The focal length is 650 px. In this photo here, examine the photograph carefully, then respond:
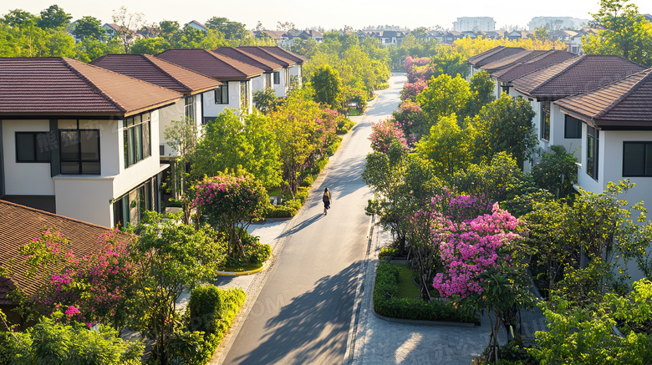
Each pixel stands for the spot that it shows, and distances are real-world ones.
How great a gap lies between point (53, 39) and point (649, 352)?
81002 mm

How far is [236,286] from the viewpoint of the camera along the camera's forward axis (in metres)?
27.9

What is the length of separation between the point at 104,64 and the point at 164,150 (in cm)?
657

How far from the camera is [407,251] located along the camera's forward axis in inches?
1254

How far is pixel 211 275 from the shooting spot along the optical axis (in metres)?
18.2

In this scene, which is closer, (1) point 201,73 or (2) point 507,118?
(2) point 507,118

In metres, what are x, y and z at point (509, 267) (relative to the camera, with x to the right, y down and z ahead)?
(5.34, 2.48, 18.83)

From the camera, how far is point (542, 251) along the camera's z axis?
21469 mm

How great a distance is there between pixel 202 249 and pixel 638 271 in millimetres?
15422

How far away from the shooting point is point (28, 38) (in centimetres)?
7600

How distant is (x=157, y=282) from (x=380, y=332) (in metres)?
9.13

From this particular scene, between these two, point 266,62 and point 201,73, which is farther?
point 266,62

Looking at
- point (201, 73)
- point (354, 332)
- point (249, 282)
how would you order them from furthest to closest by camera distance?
1. point (201, 73)
2. point (249, 282)
3. point (354, 332)

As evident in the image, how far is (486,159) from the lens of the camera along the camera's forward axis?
1268 inches

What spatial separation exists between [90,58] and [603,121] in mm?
67959

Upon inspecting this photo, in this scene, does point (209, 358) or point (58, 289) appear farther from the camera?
point (209, 358)

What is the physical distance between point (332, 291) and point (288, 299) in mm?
2008

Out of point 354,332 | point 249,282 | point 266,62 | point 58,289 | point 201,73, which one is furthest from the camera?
point 266,62

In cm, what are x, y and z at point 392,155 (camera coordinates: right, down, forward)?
(308, -124, 2998)

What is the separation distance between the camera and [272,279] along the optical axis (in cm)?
2886

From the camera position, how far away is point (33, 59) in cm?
2970

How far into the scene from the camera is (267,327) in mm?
23641

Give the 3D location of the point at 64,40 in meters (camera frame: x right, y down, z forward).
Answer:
(-31.45, -17.11, 77.94)
